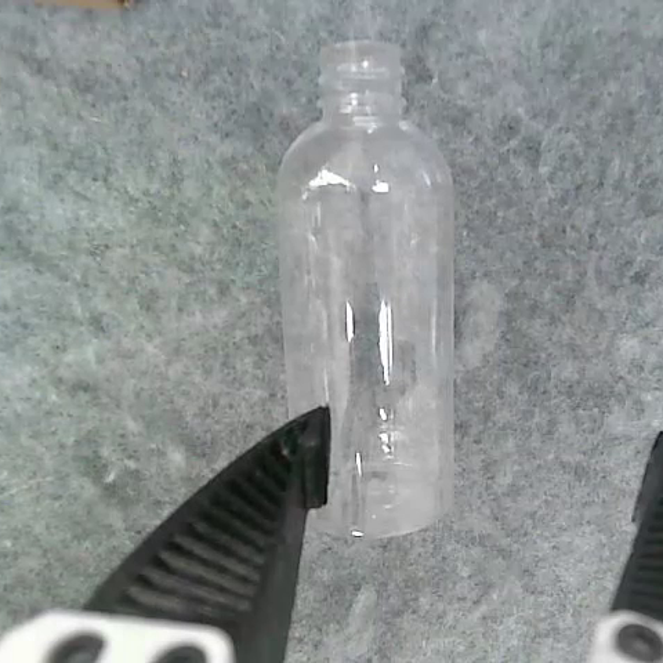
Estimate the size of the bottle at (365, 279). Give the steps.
True size ≈ 13.6 cm
Opposite edges: (365, 42), (365, 536)
Size in the image = 536 - 42 = 494 px
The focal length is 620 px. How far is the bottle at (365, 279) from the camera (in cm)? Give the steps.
Depth = focal length × true size / size in the image = 620 × 13.6 / 494 = 17.1 cm
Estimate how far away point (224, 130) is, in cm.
16.1
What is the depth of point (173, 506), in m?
0.18
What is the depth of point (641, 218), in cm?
18.5
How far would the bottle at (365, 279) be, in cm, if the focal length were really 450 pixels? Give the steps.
Depth = focal length × true size / size in the image = 450 × 13.6 / 494 = 12.4 cm
